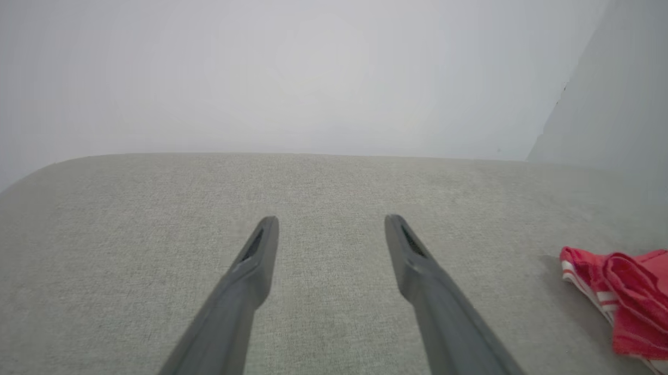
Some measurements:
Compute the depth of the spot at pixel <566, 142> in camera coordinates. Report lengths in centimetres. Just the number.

68.6

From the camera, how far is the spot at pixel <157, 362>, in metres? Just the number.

0.163

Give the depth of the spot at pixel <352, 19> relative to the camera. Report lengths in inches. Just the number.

18.1

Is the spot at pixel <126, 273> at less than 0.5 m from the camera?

yes

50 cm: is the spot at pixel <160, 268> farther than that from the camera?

no

